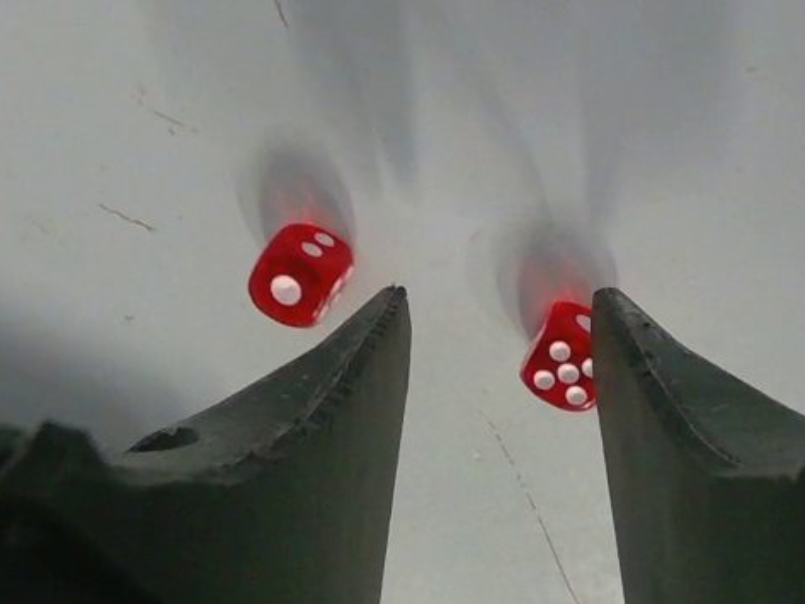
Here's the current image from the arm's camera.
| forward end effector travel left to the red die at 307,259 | 13 millimeters |
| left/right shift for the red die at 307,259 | 41 millimeters to the left |
